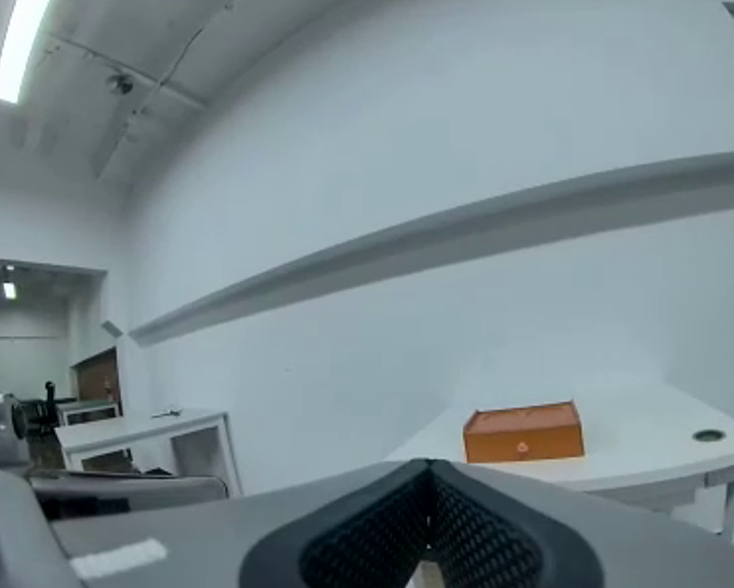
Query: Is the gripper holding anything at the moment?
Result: Nothing that can be seen
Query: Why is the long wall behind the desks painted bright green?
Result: The wall isn't green; it is plain white.
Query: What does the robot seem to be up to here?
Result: It's unclear, but it may be about to approach the orange box on the white table.
Query: How much is the distance from the surface at column 693, row 266 to the orange box at column 523, row 430? Use a full sentence.
Result: A straight line from the surface at column 693, row 266 to the orange box at column 523, row 430 would be 92.5cm long.
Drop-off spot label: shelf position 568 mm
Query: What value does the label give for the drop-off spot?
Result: 568 mm
